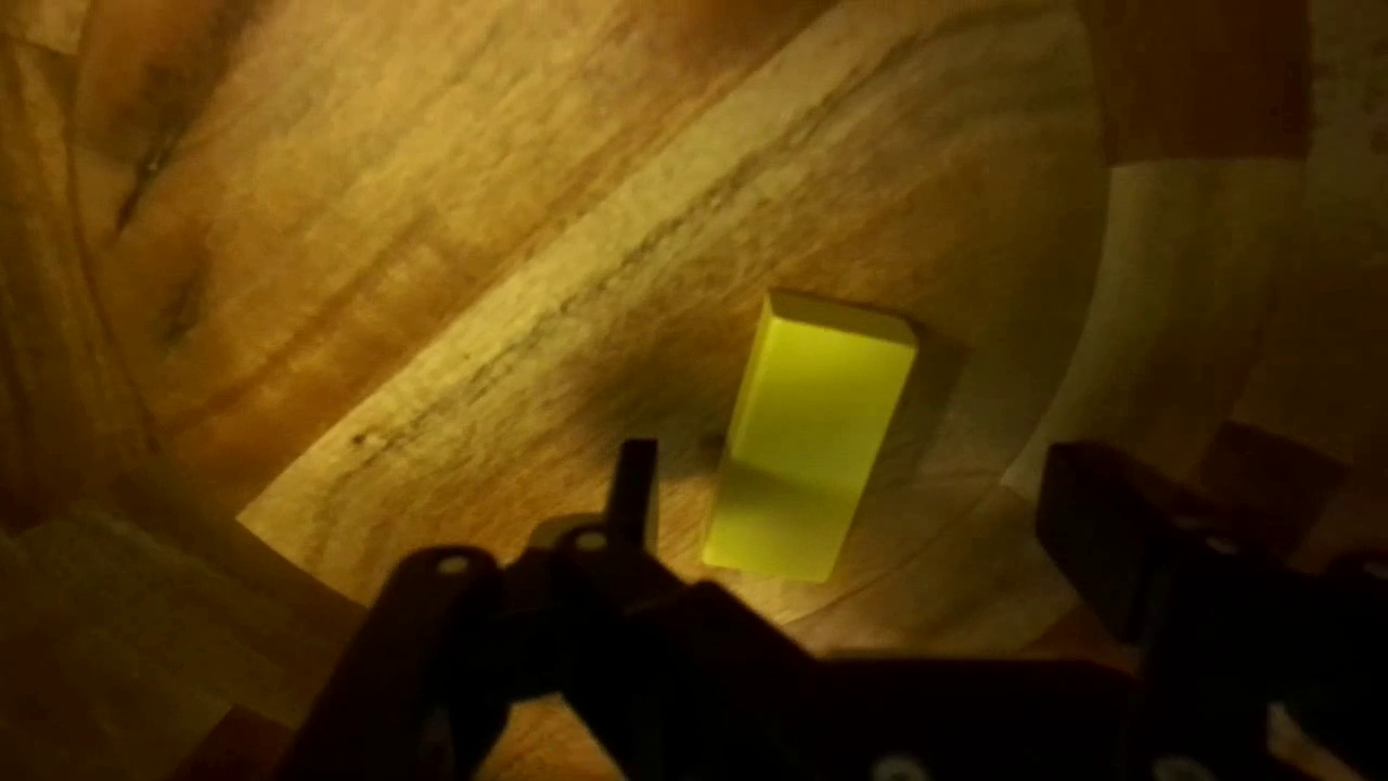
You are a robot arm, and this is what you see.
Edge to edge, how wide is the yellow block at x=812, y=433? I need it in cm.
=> 3 cm.
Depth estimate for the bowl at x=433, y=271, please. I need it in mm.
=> 151 mm.
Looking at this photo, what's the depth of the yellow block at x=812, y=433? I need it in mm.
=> 157 mm.
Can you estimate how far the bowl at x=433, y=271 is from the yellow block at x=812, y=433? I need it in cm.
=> 8 cm.
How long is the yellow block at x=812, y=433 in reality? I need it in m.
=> 0.06 m.
